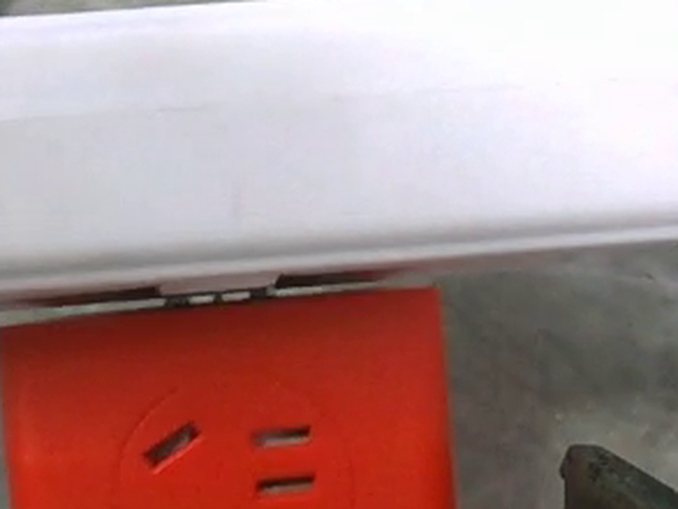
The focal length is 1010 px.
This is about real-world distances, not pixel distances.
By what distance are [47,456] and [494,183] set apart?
0.06m

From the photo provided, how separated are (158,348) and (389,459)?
0.099 ft

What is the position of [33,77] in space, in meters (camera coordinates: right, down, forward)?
(-0.031, -0.018, 0.103)

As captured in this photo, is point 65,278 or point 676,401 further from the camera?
point 676,401

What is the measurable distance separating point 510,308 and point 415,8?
0.12m

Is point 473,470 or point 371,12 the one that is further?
point 473,470

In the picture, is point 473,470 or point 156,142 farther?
point 473,470

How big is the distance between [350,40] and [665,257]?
122 millimetres

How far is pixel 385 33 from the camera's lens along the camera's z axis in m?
0.11

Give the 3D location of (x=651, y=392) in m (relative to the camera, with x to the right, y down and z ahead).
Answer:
(0.063, 0.028, 0.203)

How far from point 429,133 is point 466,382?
115 mm

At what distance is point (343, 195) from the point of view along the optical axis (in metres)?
0.11

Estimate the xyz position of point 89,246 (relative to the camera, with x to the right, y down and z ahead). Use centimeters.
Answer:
(-2.6, -0.1, 10.3)

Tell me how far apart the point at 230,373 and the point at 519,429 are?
10.7 centimetres

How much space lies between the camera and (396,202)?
4.19 inches

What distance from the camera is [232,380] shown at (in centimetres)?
11.7

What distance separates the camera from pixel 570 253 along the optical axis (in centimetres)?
11.5

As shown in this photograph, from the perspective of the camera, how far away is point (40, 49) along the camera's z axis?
10.4 centimetres

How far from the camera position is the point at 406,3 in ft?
0.36

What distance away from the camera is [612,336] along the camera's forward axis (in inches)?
8.16

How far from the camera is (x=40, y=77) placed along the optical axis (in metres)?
0.10
